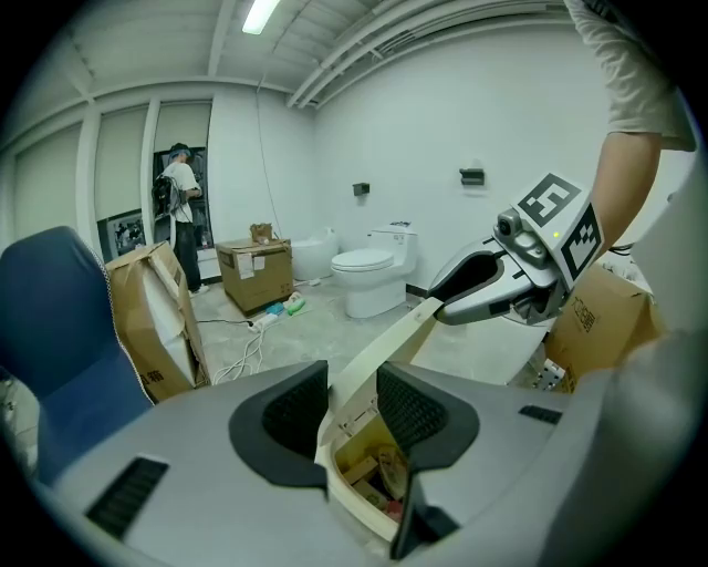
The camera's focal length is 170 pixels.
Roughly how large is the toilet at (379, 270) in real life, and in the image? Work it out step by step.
Real span ≈ 68.8 cm
Opposite edges: (368, 236), (392, 307)
Span in the image = √((392 - 368)² + (307 - 236)²) = 75 px
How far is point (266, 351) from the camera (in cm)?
91.1
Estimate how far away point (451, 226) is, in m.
1.256
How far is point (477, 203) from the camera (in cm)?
105.6
